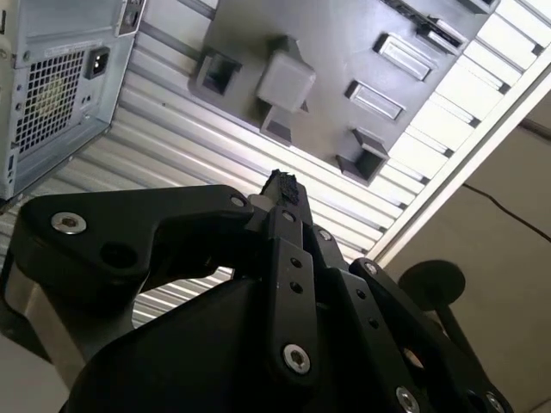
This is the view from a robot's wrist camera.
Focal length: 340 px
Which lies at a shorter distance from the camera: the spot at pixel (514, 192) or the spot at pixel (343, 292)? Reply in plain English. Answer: The spot at pixel (343, 292).
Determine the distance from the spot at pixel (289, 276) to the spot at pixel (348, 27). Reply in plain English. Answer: 289 millimeters
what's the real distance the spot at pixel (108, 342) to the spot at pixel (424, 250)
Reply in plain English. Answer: ~1604 millimeters
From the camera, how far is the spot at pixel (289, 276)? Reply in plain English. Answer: The camera is 85 millimeters from the spot at pixel (289, 276).
